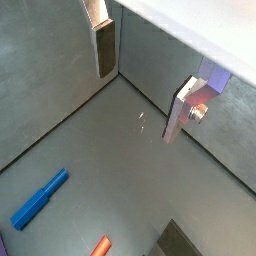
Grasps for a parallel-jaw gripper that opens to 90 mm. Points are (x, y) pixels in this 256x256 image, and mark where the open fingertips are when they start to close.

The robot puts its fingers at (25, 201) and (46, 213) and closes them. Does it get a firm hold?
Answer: Yes

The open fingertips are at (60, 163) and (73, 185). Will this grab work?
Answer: No

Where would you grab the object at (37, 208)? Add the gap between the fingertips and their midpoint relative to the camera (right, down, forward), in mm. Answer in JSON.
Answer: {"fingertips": [[37, 187], [51, 211]], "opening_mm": 48, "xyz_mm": [-146, 94, 280]}

